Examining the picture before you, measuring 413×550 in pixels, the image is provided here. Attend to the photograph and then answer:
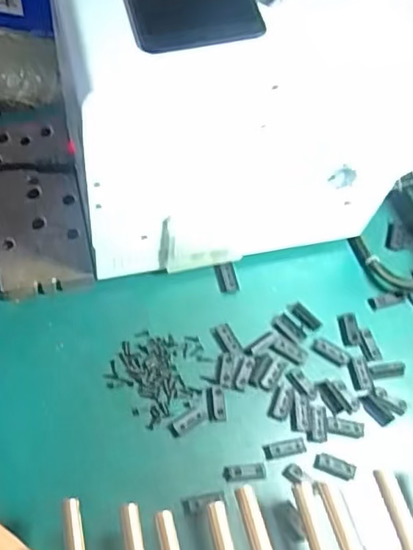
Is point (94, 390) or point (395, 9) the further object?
point (94, 390)

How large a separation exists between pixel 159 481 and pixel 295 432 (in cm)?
14.4

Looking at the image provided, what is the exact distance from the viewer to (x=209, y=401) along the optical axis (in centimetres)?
59.3

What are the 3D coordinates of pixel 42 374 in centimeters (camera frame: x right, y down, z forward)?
(-17.4, 10.7, 59.4)

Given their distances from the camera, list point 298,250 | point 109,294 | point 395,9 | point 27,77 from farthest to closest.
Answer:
point 27,77, point 298,250, point 109,294, point 395,9

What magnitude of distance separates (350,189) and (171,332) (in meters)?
0.227

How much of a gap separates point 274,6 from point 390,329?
0.361 meters

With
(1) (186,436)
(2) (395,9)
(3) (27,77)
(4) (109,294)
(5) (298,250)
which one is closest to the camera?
(2) (395,9)

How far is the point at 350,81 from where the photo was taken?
1.693 ft

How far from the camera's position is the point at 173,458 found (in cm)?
56.0

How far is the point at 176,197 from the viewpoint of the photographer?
0.534m

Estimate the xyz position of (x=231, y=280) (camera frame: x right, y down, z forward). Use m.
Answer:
(0.025, 0.008, 0.664)

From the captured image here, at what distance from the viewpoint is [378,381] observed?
625mm

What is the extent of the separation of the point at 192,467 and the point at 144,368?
11.1cm

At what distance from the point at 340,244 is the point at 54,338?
0.343 metres

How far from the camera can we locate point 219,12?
440mm

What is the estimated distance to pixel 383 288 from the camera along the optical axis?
68.4cm

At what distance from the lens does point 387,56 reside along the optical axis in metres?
0.513

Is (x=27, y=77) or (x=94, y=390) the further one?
(x=27, y=77)

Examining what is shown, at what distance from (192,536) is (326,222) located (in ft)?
1.131

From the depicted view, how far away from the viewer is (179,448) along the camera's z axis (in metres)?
0.565

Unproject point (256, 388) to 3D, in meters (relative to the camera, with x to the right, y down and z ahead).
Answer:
(0.048, 0.118, 0.604)
